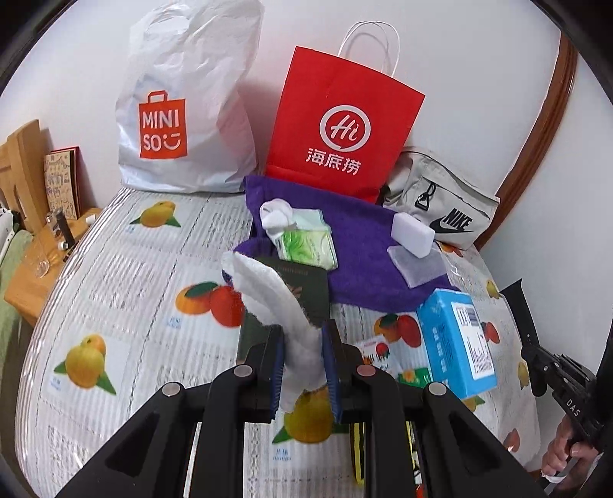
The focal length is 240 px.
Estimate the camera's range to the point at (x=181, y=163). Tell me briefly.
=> Relative to the camera, the point at (x=181, y=163) sits at a depth of 288 millimeters.
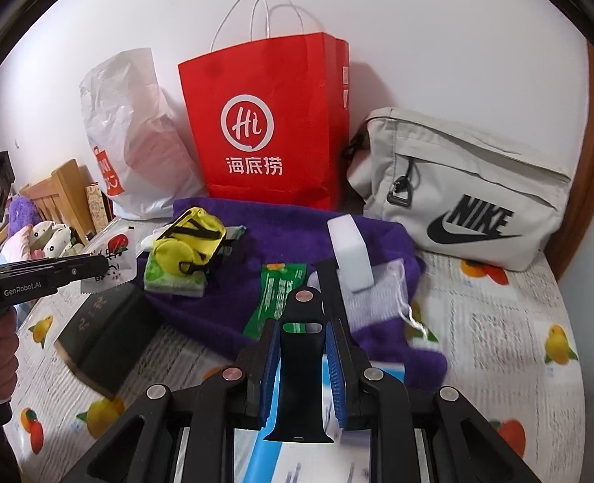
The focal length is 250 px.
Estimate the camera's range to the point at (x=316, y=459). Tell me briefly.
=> Relative to the camera, the point at (x=316, y=459) sits at a depth of 103 millimeters.
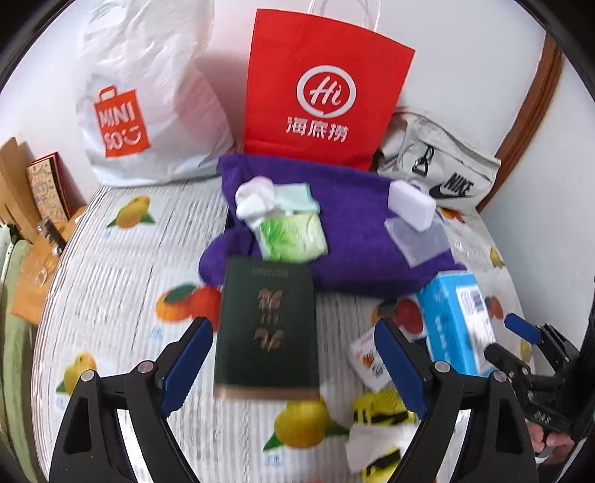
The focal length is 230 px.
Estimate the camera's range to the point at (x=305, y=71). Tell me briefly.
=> Relative to the camera, the point at (x=305, y=71) sits at a depth of 233 millimeters.
